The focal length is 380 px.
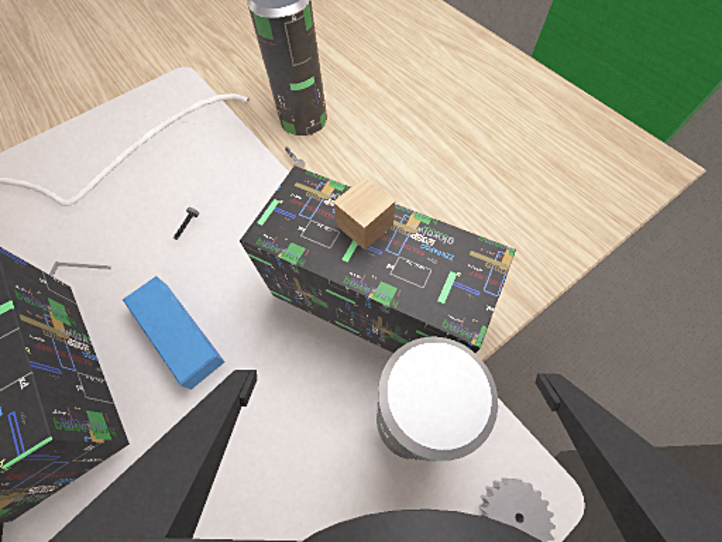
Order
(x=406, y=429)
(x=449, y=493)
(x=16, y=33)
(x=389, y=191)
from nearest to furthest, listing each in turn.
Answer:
(x=406, y=429)
(x=449, y=493)
(x=389, y=191)
(x=16, y=33)

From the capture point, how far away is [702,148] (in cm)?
157.3

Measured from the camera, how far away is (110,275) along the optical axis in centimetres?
34.9

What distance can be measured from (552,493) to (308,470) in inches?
6.74

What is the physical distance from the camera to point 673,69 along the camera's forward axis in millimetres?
1304

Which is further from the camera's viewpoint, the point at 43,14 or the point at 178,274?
the point at 43,14

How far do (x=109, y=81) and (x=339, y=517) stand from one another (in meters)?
0.551

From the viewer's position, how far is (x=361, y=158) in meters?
0.406

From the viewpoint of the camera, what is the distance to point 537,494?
24.8cm

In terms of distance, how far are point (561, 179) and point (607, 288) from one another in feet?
3.742

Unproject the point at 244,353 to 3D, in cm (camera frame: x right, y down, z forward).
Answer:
(-9.6, 6.8, 31.2)

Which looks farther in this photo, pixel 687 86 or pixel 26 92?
pixel 687 86

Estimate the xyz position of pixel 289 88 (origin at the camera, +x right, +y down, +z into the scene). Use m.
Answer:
(-0.068, -0.175, 0.363)

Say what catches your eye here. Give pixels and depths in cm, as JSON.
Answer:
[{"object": "block", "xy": [174, 333], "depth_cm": 29.9}, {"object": "can", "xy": [436, 401], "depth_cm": 16.4}, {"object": "bolt", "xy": [186, 220], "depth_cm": 36.4}, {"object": "gear", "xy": [519, 504], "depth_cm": 24.6}, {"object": "cube", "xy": [364, 212], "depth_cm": 22.4}, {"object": "box", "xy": [381, 278], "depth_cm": 23.3}]

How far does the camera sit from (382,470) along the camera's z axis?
271 millimetres

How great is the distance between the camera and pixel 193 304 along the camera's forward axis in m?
0.333

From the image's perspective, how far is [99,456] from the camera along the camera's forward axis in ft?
0.881

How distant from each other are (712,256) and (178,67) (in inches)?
68.49
